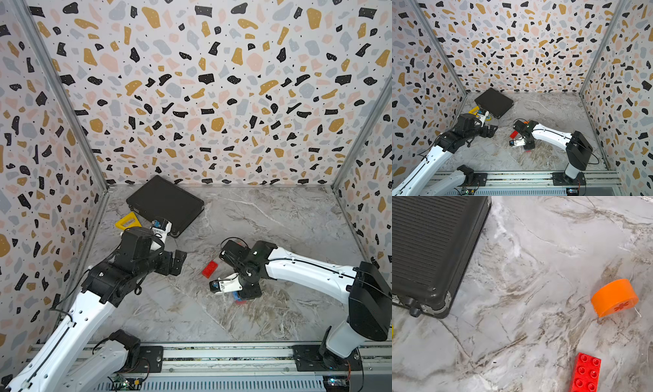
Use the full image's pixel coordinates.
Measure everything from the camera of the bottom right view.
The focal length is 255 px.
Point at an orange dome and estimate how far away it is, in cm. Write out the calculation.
Location: (614, 297)
Opposite edges: (593, 307), (633, 289)
Size in the image = √((633 − 593)² + (307 − 289)²) = 44 px
True size ≈ 6.0 cm
Depth = focal length × true size ÷ size in the image = 255 × 6.0 ÷ 44 = 34.8 cm
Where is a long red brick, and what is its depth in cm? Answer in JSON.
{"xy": [583, 382], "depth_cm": 32.5}
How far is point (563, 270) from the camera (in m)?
0.407
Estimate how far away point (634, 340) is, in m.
0.380
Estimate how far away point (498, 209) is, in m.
0.433
